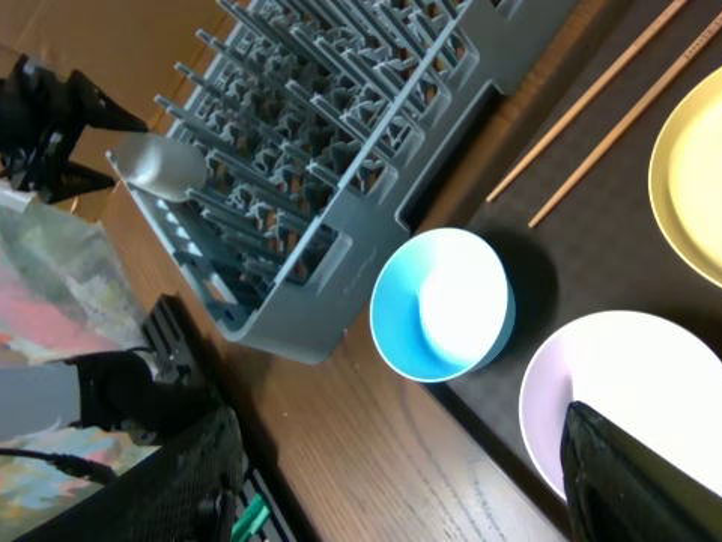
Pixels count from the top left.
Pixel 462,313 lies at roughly 40 centimeters from the camera.
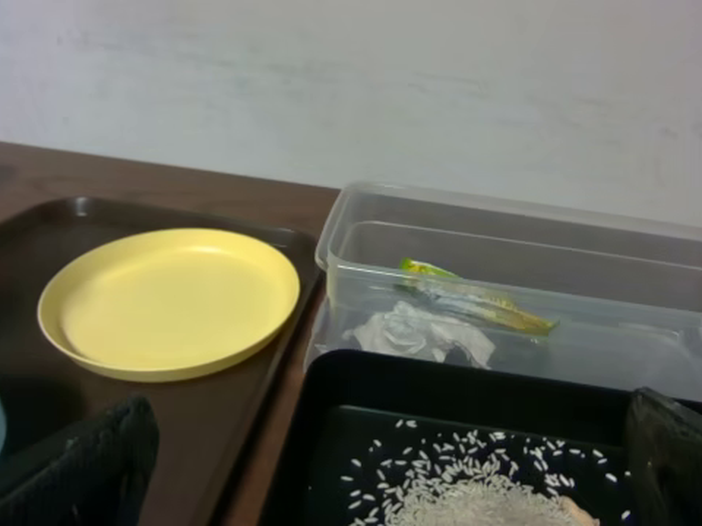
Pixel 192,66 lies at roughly 57 centimeters from the camera.
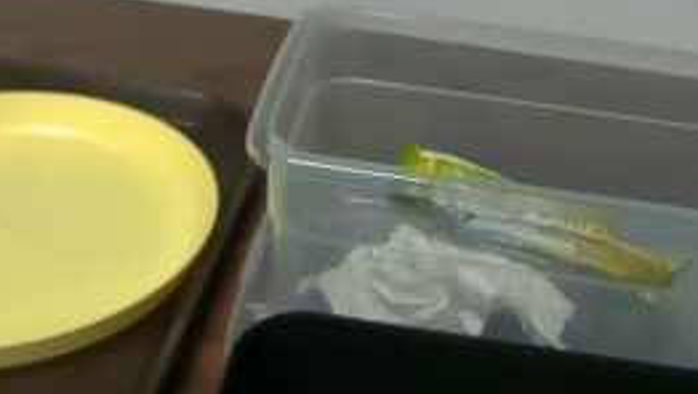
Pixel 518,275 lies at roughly 32 centimeters from the camera.
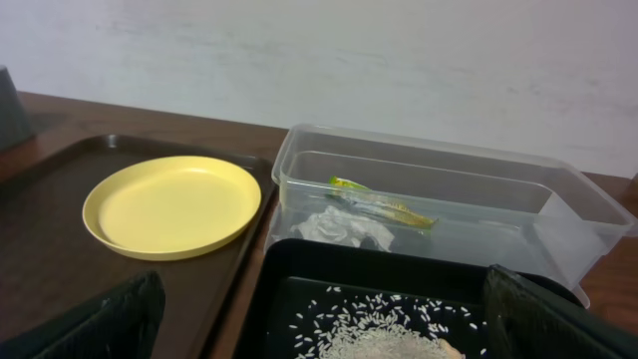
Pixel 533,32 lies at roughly 49 centimeters from the camera.
